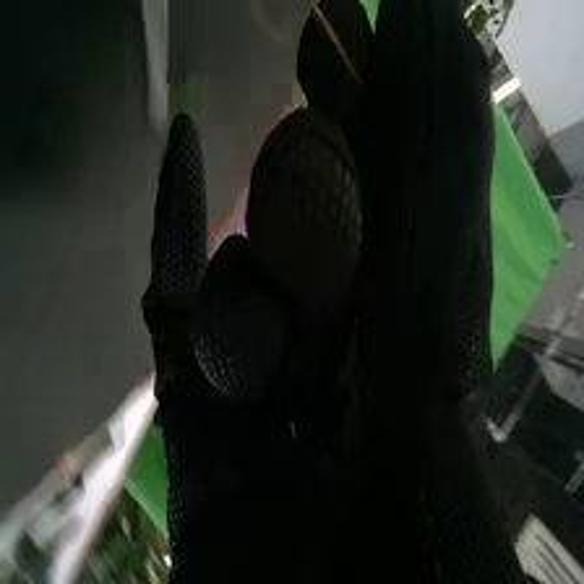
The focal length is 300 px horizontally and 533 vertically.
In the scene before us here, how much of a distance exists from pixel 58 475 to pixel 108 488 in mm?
165

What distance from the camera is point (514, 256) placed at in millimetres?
1319

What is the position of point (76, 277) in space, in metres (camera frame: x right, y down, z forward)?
(-0.103, -0.003, 0.137)

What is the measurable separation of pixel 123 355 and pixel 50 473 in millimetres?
59

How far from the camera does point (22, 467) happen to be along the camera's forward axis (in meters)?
0.160

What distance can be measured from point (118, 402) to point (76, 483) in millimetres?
49

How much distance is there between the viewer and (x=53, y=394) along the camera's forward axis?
0.159 meters

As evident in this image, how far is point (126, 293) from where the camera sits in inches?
7.30

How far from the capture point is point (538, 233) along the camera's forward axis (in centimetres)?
129.5

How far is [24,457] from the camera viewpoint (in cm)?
15.8

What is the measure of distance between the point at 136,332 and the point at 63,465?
7.0 centimetres

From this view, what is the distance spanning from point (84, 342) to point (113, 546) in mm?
2912

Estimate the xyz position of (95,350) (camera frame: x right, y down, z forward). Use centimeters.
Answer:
(-12.3, 2.1, 17.9)

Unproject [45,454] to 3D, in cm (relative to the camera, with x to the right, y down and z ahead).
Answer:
(-15.2, 5.7, 17.8)

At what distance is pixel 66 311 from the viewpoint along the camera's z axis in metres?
0.139

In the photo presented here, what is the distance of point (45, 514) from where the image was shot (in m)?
0.215

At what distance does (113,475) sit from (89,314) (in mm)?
252

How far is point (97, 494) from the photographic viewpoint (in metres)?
0.319
